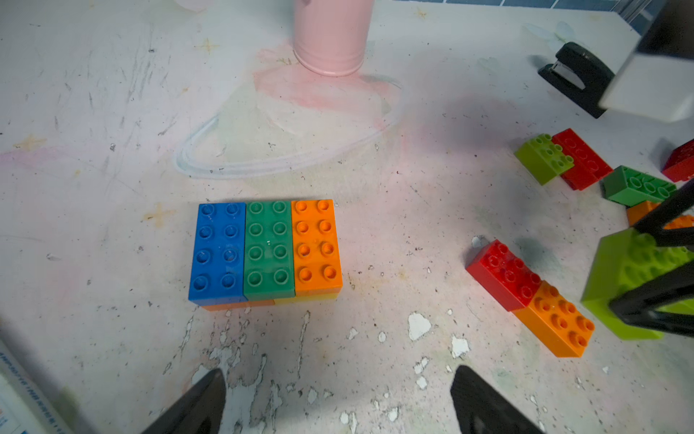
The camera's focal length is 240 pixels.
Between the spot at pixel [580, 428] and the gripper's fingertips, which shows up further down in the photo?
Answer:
In the photo, the spot at pixel [580, 428] appears further down.
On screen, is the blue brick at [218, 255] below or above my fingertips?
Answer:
In the image, the blue brick at [218, 255] is above the fingertips.
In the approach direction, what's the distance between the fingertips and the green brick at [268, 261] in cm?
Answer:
7.4 centimetres forward.
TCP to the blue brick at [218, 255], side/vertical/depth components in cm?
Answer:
8.0 centimetres to the left, 0.3 centimetres up and 7.4 centimetres forward, gripper frame.
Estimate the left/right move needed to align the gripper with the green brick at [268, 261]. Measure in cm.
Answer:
4.7 centimetres to the left, more or less.
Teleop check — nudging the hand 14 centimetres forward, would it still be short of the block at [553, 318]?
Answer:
No.
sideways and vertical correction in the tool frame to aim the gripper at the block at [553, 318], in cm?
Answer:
In the end effector's frame, pointing the fingers straight at the block at [553, 318] calls for a shift of 16.7 centimetres to the right and 5.4 centimetres down.
